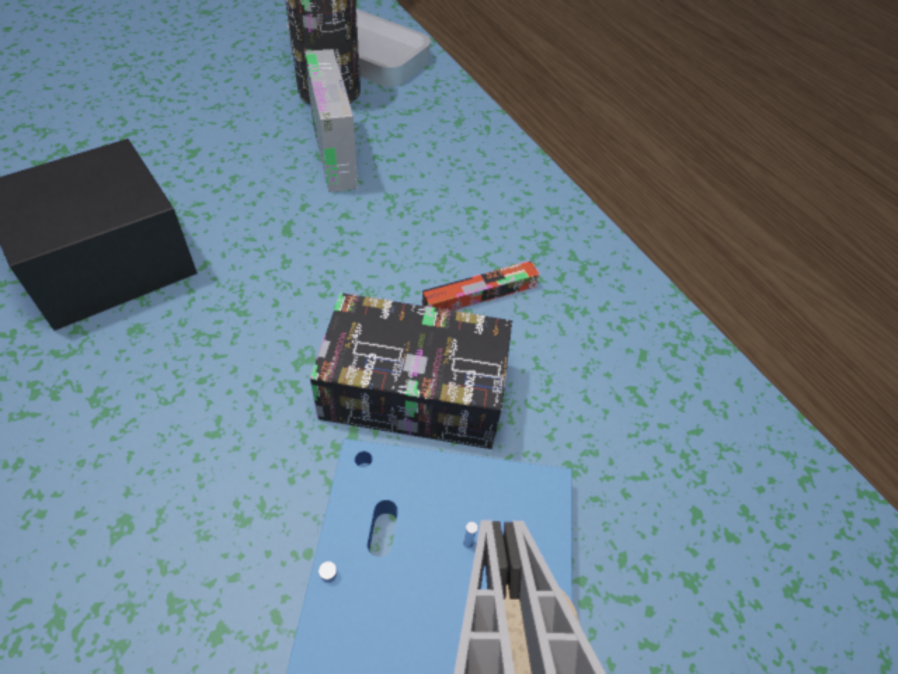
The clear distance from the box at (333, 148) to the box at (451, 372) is 6.7 inches.
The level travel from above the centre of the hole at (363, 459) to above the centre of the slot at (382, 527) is 1.8 inches.
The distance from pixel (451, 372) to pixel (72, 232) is 11.0 inches.
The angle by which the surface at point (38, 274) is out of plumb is 0°.
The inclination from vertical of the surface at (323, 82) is 90°.
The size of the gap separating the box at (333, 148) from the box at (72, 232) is 5.4 inches.
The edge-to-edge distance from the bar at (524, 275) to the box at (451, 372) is 1.3 inches.
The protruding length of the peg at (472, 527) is 1.0 inches.
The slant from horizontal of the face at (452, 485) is 0°.
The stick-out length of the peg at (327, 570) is 0.3 inches.
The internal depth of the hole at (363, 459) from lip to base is 0.7 inches.
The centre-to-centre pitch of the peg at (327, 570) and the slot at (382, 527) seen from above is 1.6 inches.
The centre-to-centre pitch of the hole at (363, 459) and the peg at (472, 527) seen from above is 3.3 inches.
